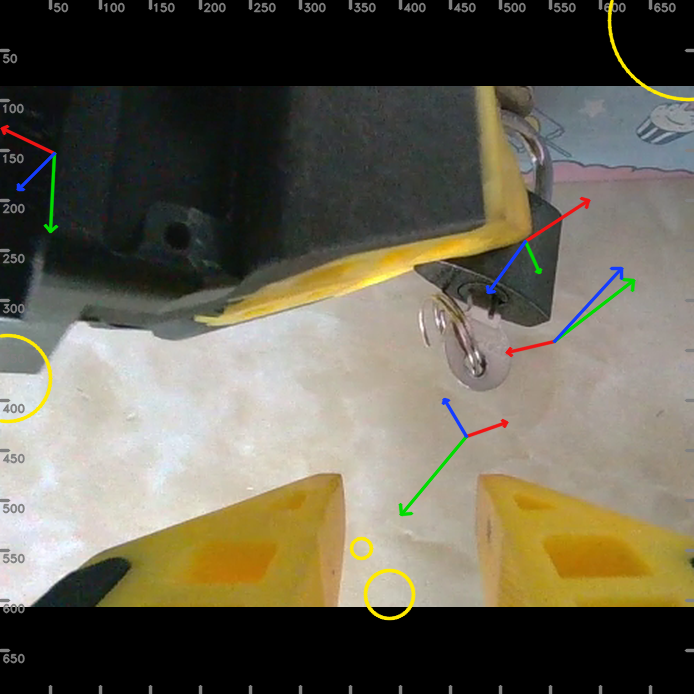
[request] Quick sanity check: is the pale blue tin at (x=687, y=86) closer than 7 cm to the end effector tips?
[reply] No
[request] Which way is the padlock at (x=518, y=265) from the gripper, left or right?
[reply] Right
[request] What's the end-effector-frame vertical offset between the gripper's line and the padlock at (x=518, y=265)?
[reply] Up 3.0 cm
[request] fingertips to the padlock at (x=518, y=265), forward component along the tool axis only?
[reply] 3.3 cm
